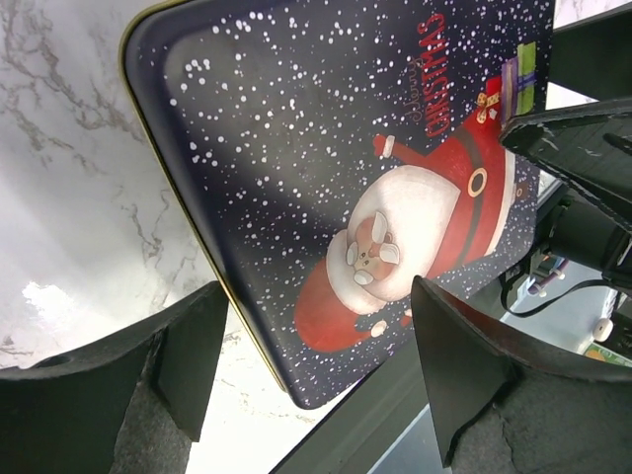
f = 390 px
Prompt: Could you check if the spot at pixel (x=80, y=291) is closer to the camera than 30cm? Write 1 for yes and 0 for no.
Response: 1

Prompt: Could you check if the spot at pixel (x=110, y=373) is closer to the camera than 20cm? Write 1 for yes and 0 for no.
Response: 1

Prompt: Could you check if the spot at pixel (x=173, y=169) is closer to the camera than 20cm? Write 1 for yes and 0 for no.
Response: 1

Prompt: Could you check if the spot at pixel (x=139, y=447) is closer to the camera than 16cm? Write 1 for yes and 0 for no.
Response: 1

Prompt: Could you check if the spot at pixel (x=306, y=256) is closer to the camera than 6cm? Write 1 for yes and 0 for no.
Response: 0

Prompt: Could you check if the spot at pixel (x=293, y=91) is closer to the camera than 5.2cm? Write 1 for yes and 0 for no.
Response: 0

